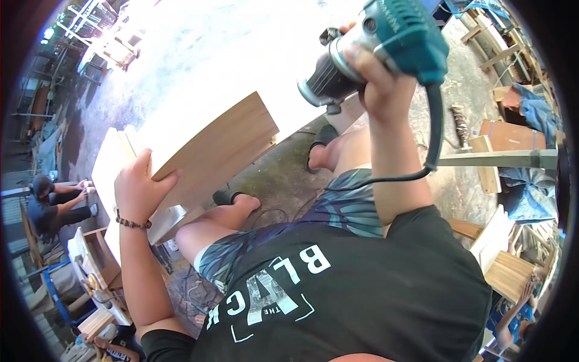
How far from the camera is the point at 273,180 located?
40.94 inches

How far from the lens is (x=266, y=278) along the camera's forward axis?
0.259 m

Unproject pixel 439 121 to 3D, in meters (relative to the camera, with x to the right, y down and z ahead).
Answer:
(0.129, -0.055, 0.108)

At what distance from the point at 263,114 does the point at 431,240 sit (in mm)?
335

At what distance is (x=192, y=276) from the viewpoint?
1135 mm

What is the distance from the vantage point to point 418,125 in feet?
2.998

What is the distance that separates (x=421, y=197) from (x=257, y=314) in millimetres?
307

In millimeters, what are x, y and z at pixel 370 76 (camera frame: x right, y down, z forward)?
(78, -101, 135)

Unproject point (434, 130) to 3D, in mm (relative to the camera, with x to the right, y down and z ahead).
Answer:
(125, -47, 113)

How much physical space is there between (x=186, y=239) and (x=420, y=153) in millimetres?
1324

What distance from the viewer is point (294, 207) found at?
1.034 metres

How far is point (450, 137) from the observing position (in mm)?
887

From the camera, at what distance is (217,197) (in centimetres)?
99.7

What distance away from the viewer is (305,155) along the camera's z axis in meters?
1.005

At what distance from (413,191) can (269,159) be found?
0.847 meters

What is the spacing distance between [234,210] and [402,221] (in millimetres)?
683

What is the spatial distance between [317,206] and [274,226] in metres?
0.136

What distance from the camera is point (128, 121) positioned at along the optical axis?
3.679 ft

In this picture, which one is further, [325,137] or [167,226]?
[325,137]
